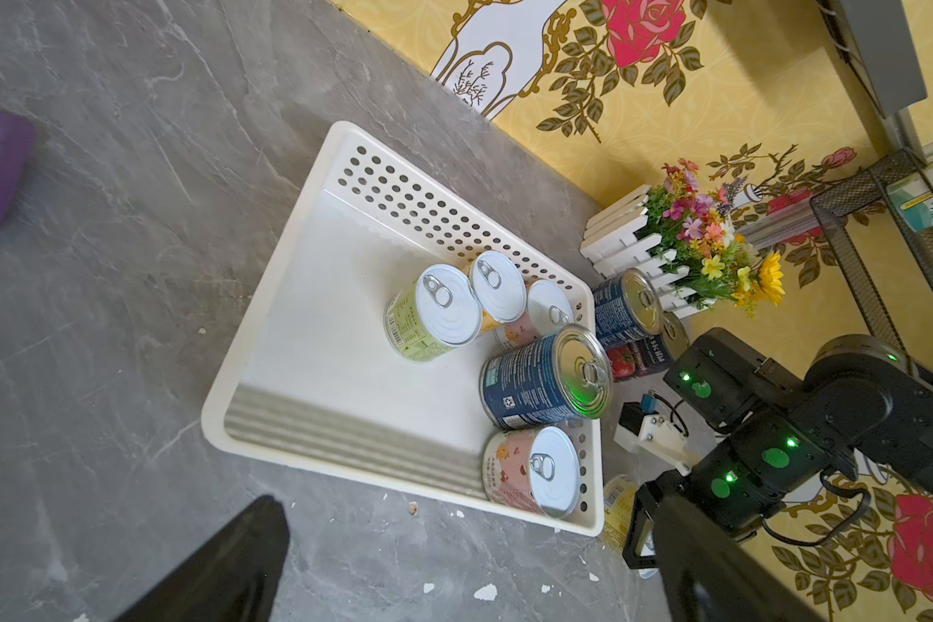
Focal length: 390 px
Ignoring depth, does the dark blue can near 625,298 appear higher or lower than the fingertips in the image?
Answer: Higher.
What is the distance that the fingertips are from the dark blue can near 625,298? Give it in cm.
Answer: 43.1 centimeters.
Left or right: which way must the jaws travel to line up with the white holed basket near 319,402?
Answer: Left.
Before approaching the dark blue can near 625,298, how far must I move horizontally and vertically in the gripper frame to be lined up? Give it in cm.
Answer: Right by 19.8 centimeters, down by 12.6 centimeters.
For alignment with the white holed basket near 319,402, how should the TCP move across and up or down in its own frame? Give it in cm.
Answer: Left by 12.0 centimeters, down by 13.0 centimeters.
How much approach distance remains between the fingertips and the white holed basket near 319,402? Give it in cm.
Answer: 19.1 centimeters.
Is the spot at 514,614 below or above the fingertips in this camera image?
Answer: Below.
